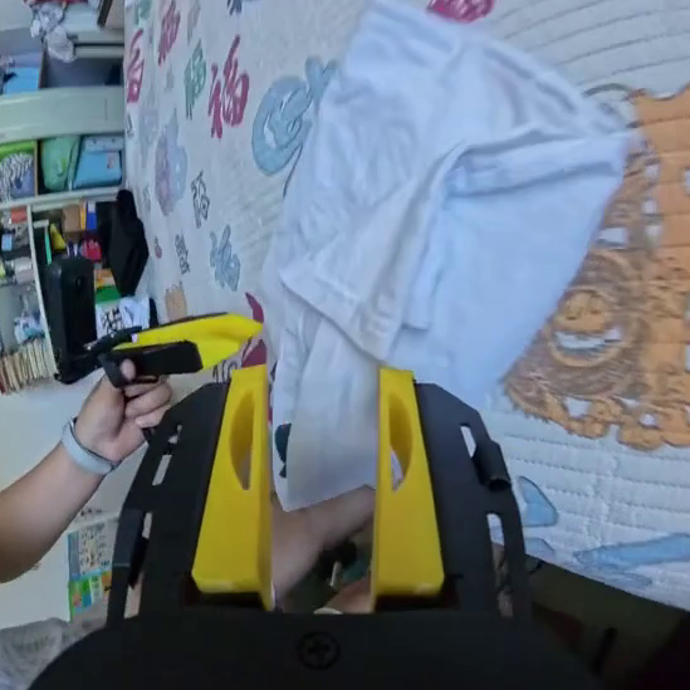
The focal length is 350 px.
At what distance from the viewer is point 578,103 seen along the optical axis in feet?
0.389

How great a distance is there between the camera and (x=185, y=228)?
1.619ft

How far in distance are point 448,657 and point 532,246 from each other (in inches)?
6.61

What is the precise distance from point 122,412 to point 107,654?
307 millimetres

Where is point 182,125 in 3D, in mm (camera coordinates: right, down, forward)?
(-234, -332, 439)

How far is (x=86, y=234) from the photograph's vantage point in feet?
6.502

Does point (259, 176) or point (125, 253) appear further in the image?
point (125, 253)

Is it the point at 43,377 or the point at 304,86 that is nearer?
the point at 304,86

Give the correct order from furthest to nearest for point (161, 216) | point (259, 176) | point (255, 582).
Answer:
point (161, 216)
point (259, 176)
point (255, 582)

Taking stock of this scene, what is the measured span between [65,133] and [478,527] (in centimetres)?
281.9

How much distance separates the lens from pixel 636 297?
4.82 inches

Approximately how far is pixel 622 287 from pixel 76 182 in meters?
2.877

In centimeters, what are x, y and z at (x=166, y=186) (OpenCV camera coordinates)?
(-30.3, -28.0, 53.4)

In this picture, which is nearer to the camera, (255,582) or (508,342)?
(255,582)

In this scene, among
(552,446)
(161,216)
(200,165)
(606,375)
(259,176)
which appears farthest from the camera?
(161,216)

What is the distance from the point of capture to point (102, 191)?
1.942m

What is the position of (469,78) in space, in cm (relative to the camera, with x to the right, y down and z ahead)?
(6.7, -14.2, 15.3)

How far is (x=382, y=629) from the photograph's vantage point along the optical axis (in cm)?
4.3

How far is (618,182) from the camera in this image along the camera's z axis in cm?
11.7

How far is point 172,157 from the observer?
49.1cm

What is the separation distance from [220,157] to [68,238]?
2.472 m

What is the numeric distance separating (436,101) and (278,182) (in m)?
0.161

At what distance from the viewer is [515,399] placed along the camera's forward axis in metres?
0.176
